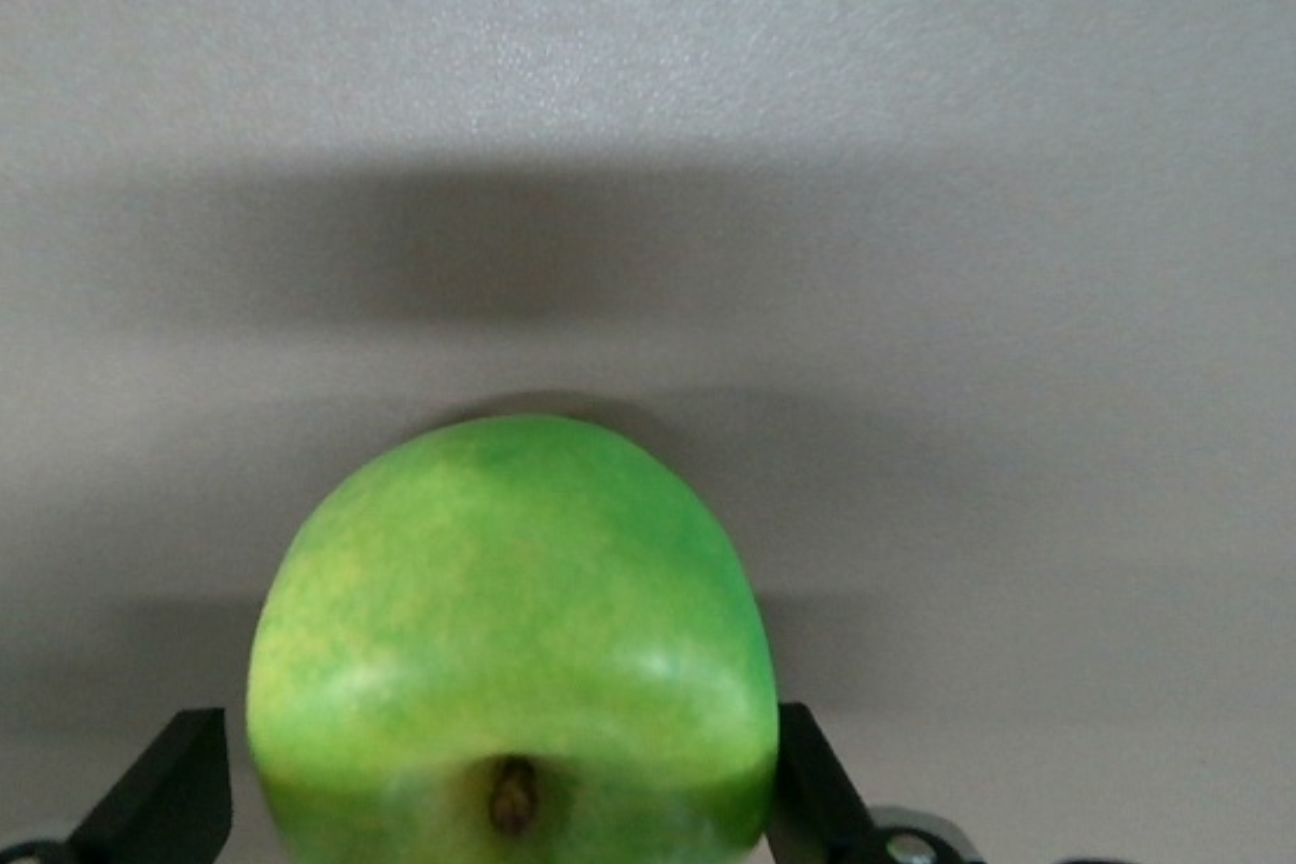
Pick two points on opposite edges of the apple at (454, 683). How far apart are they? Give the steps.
True span ≈ 7.1 cm
Endpoints: (249, 689), (772, 675)
Span in pixels = √((772 - 249)² + (689 - 675)²) = 523 px
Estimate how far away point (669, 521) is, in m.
0.13
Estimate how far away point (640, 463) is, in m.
0.14
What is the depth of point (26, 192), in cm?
16.4
